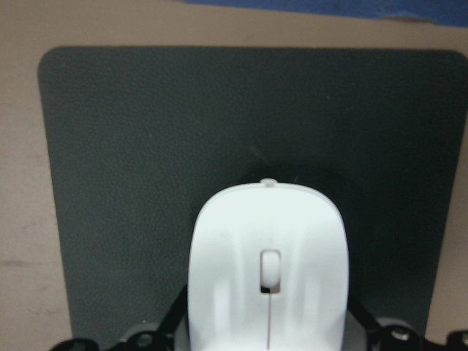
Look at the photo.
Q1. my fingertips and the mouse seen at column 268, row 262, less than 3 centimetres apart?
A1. No.

